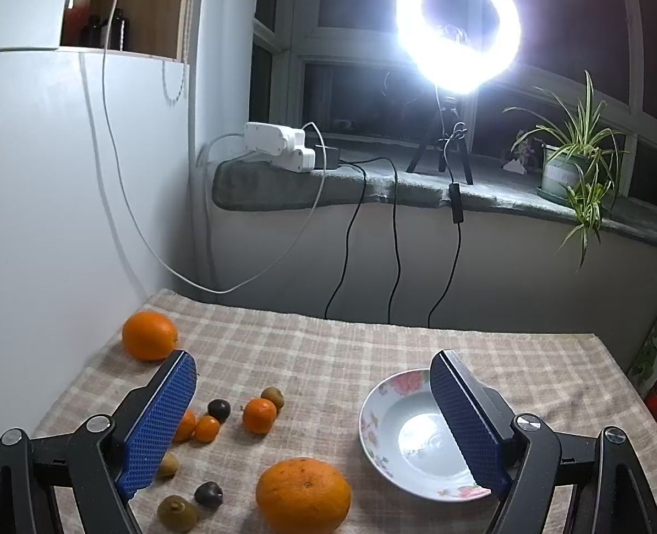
far object the spot at pixel x=209, y=244 vs the large round orange seen at x=303, y=499 ... the spot at pixel x=209, y=244
measured depth of the small tangerine seen at x=259, y=415 ... 12.3 inches
estimated depth of the spot at pixel x=206, y=521 ... 8.5 inches
the small tangerine seen at x=259, y=415 → the large round orange seen at x=303, y=499 length ... 4.7 inches
